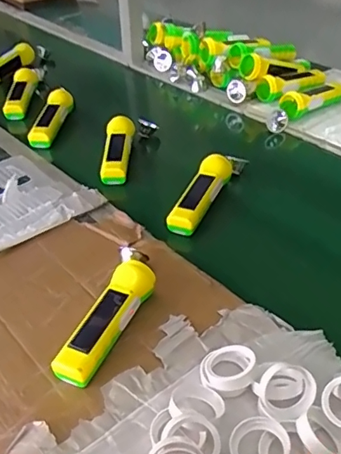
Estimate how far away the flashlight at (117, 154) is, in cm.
86.8
